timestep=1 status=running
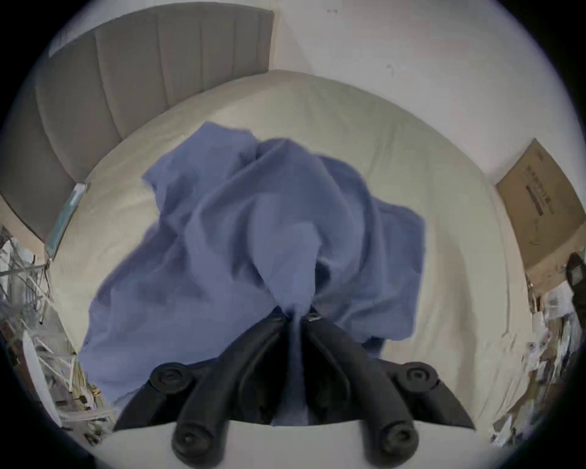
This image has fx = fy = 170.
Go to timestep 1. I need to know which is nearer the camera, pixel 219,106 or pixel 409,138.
Pixel 219,106.

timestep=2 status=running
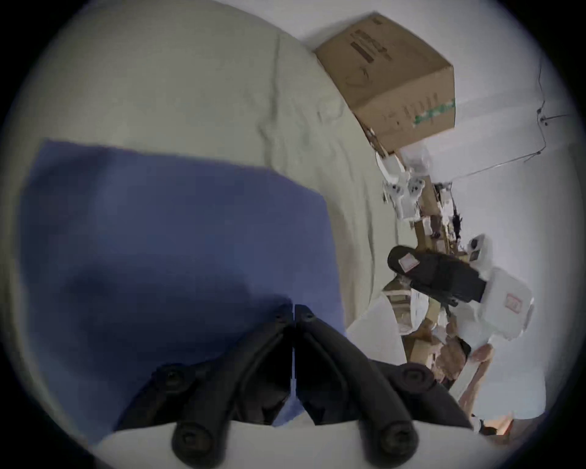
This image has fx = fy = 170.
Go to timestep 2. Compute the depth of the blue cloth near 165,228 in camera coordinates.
8.9 cm.

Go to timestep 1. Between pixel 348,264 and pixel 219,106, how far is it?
40.8 cm.

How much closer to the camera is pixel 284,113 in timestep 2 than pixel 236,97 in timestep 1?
11.9 cm.

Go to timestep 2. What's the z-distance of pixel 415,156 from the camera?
94.8 cm.

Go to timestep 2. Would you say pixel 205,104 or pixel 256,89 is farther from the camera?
Pixel 256,89.

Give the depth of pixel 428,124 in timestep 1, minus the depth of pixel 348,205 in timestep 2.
30.0 cm.

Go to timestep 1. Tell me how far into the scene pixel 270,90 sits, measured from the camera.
37.3 cm.

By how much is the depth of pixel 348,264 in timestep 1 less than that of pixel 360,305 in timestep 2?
6.8 cm.

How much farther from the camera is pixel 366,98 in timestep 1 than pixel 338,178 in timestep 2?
21.7 cm.

